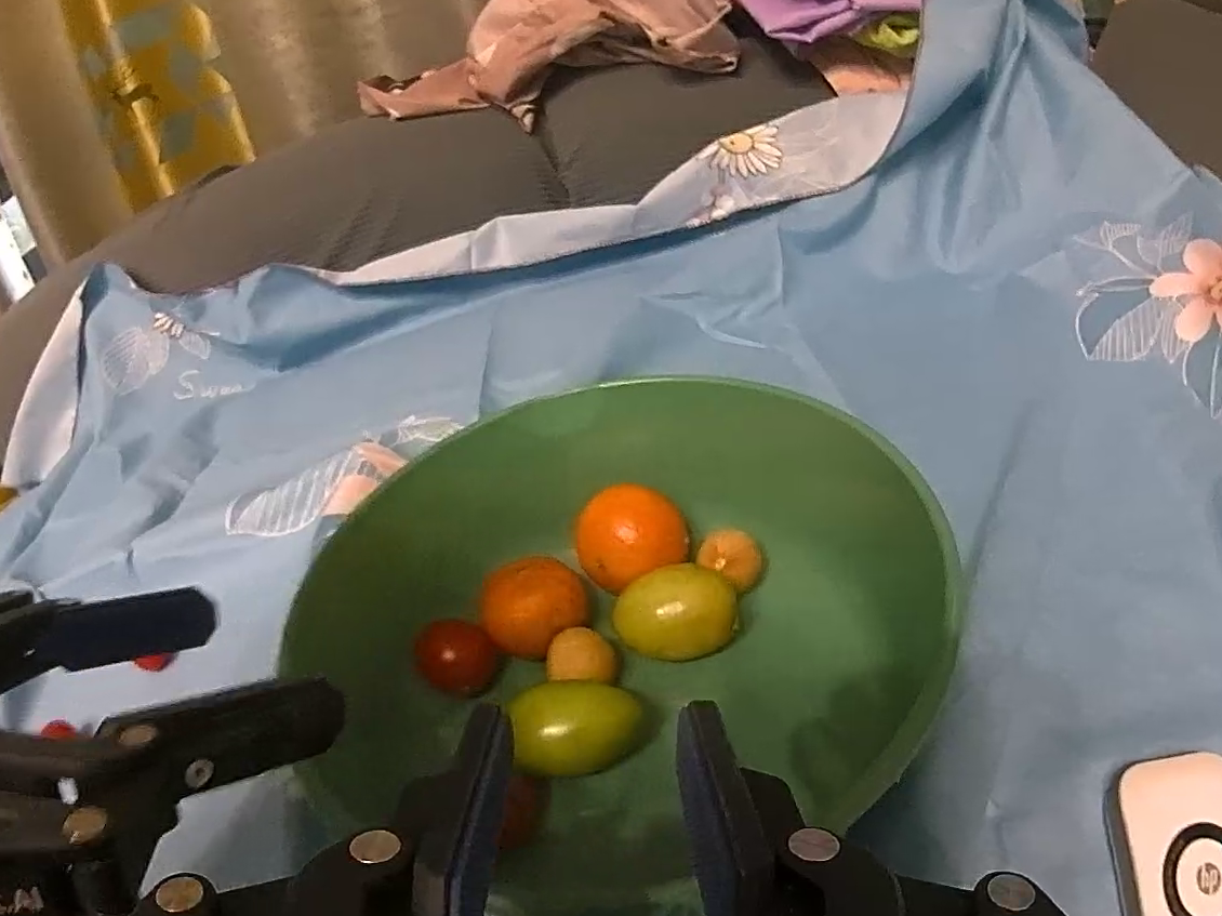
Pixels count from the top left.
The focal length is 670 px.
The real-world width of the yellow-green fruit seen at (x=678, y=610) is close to 46 mm.
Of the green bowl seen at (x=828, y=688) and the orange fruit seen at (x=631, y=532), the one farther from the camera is the orange fruit.
